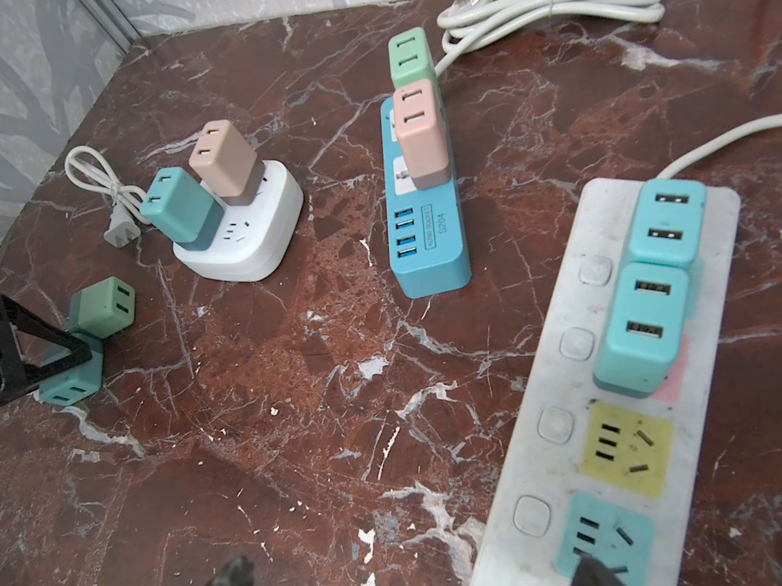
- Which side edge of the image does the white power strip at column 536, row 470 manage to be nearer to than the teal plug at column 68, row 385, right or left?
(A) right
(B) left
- (A) right
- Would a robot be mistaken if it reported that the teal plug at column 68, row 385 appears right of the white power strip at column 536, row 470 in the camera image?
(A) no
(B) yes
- (B) yes
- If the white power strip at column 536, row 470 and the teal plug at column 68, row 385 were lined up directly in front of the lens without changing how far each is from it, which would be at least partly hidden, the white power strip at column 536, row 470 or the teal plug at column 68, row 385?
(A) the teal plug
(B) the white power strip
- (A) the teal plug
